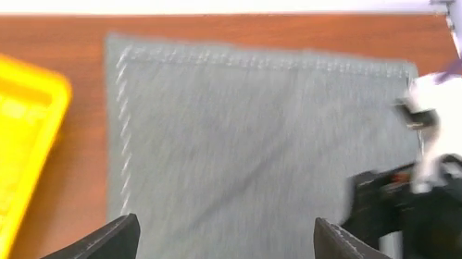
Compared with the jaws, the yellow tray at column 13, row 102 is off to the left.
The yellow tray appears at a camera distance of 39.1 cm.
